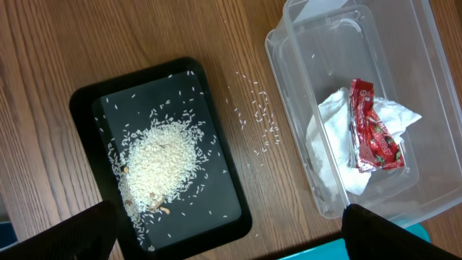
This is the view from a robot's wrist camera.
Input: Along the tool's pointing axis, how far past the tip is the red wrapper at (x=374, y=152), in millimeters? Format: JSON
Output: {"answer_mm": 217}
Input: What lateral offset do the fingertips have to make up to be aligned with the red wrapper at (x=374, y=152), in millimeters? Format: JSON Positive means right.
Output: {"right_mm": 205}
